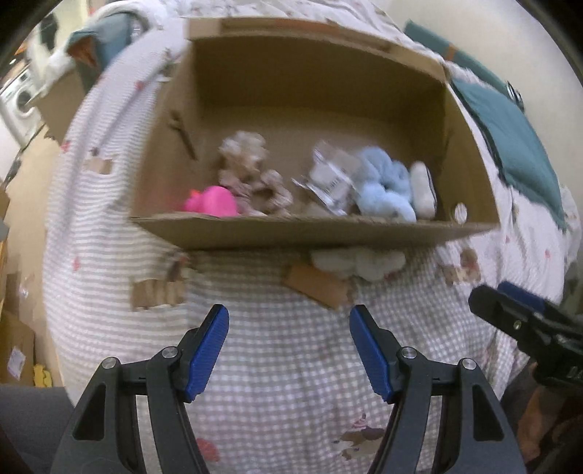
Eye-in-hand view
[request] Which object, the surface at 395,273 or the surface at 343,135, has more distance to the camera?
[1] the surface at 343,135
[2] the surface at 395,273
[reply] 1
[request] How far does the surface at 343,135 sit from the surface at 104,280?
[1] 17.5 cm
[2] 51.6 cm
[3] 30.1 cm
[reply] 3
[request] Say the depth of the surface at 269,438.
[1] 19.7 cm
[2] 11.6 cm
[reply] 2
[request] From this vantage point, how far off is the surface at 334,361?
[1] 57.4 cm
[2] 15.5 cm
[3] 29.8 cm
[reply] 2
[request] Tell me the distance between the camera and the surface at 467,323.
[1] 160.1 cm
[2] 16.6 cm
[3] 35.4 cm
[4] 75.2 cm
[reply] 2
